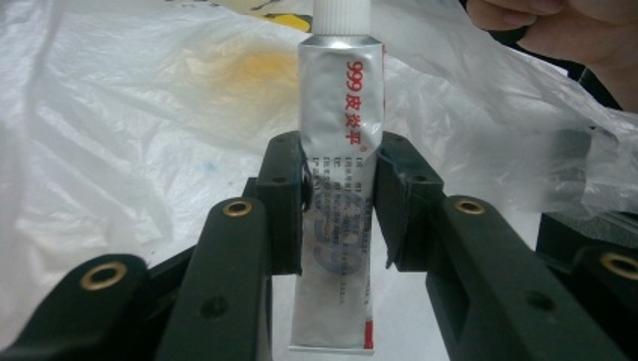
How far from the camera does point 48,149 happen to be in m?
0.225

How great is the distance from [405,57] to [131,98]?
25.7 cm

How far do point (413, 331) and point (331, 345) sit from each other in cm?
9.0

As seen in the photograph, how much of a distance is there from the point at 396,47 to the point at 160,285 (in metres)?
0.340

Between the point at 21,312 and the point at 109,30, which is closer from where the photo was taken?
the point at 21,312

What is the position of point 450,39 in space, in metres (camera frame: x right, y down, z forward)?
(0.138, -0.149, 0.343)

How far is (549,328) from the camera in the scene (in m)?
0.047

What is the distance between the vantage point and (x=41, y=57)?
0.279m

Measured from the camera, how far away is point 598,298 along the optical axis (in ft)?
0.200

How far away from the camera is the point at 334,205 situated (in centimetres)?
10.1

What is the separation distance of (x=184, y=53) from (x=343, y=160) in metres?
0.268

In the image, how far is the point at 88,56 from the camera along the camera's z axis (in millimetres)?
284

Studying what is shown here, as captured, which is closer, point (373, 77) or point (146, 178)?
point (373, 77)

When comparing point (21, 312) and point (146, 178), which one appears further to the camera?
point (146, 178)

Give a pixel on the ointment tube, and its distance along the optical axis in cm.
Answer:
[342, 187], 9.9 cm

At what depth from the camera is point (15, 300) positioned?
171 mm

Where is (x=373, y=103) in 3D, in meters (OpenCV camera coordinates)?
(0.016, -0.023, 0.095)

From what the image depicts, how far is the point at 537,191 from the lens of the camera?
25.2cm
